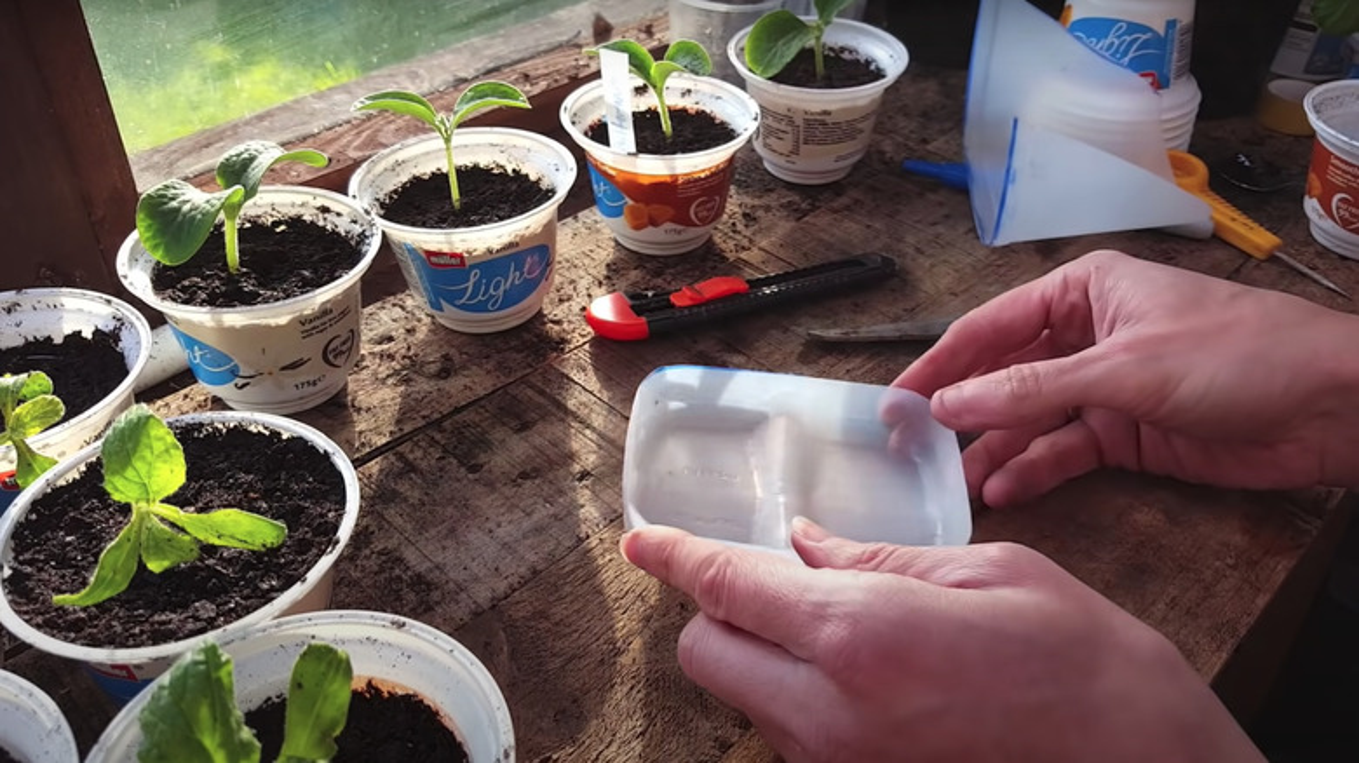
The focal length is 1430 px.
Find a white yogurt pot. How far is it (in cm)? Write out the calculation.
Position in the image: (277, 330)
Endpoints: (194, 371), (378, 239)
Size in pixels = sqrt((378 - 194)^2 + (371 - 239)^2) = 226 px
Real size ≈ 8.4 cm
Distance from the camera = focal length * real size / size in pixels = 1430 * 8.4 / 226 = 53.2 cm
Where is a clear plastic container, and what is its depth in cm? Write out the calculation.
Position in the image: (791, 460)
Endpoints: (628, 443), (962, 481)
Size in pixels = sqrt((962 - 628)^2 + (481 - 443)^2) = 336 px
Real size ≈ 11.6 cm
Distance from the camera = focal length * real size / size in pixels = 1430 * 11.6 / 336 = 49.4 cm
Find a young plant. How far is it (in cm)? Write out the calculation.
Position in the image: (157, 519)
Endpoints: (122, 415), (178, 563)
Size in pixels = sqrt((178 - 122)^2 + (563 - 415)^2) = 158 px
Real size ≈ 4.8 cm
Distance from the camera = focal length * real size / size in pixels = 1430 * 4.8 / 158 = 43.4 cm
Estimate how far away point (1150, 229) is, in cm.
64.6
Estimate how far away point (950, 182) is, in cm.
67.9
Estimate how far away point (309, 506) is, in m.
0.47
